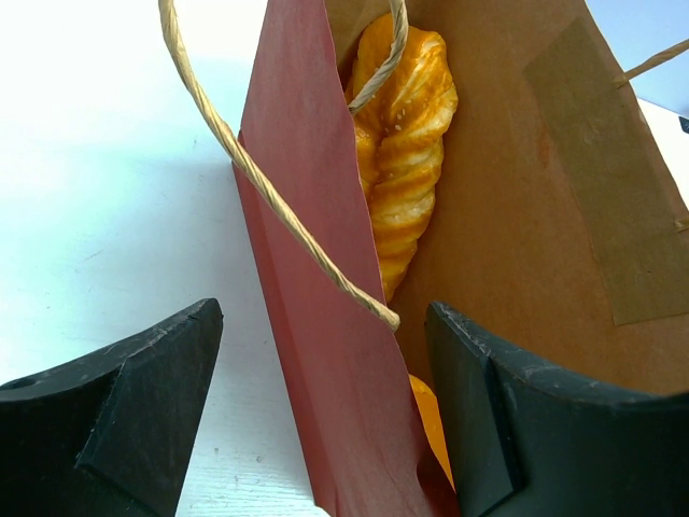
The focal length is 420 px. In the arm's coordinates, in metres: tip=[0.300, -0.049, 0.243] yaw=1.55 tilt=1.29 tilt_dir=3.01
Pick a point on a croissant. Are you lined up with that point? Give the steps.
Croissant: pixel (401, 128)
Going straight down, the gripper lands at: (233, 379)
Gap right in the picture ≈ 0.077 m
Gap up in the picture ≈ 0.154 m
Picture right, in the arm's axes = (cos(yaw), sin(yaw)) = (cos(1.55), sin(1.55)) = (0.021, 1.000)
Picture up, in the arm's axes = (-sin(yaw), cos(yaw)) = (-1.000, 0.021)
Move = gap right × picture right + gap up × picture up = 0.077 × (0.021, 1.000) + 0.154 × (-1.000, 0.021) = (-0.152, 0.080) m
New position = tip + move = (0.300, -0.049) + (-0.152, 0.080) = (0.148, 0.031) m
Length of the move = √((-0.152)² + 0.080²) = 0.172 m
Lined up (within 0.02 m)? 0.172 ≥ 0.02, so no
